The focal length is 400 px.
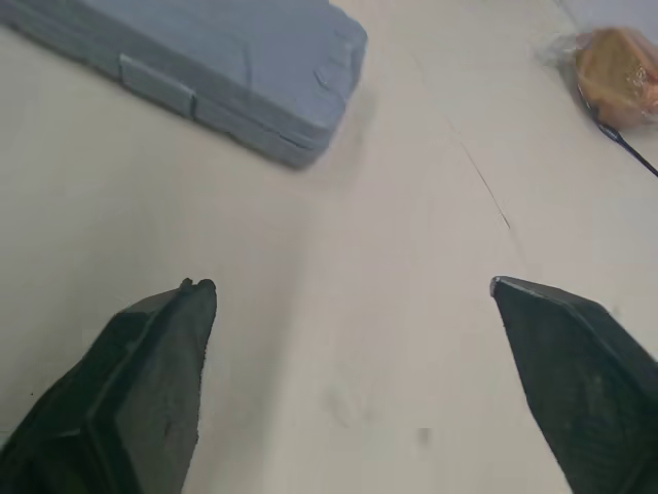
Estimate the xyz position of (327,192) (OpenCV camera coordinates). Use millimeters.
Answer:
(-2, -33, 233)

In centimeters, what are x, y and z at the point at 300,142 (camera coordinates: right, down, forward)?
(-1.5, -5.6, 21.3)

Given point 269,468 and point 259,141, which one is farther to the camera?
point 259,141

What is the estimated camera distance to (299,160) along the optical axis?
0.224 meters

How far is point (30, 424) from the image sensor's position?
5.6cm

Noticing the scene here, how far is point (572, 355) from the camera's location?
7.0 centimetres

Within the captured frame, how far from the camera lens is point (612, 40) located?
48.8 centimetres

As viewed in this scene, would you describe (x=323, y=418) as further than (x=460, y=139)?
No

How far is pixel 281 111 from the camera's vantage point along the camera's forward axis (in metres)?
0.201

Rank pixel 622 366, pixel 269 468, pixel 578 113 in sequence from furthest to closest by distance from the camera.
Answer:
pixel 578 113 > pixel 269 468 > pixel 622 366

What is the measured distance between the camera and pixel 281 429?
0.547 ft

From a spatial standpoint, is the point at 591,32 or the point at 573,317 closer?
the point at 573,317

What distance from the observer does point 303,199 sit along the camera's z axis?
0.224 metres

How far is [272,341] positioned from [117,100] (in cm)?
14.1

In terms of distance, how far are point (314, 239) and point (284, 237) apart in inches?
0.65

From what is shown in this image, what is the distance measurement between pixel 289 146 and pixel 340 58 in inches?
2.47

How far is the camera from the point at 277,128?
20.8 cm

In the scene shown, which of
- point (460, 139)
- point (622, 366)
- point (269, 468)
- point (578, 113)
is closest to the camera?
point (622, 366)

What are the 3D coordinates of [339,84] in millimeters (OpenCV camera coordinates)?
(5, -91, 222)

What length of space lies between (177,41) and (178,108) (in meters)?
0.032

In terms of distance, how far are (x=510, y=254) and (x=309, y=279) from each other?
6.25 inches

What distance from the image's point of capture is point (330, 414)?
0.178 metres

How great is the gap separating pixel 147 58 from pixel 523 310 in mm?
197
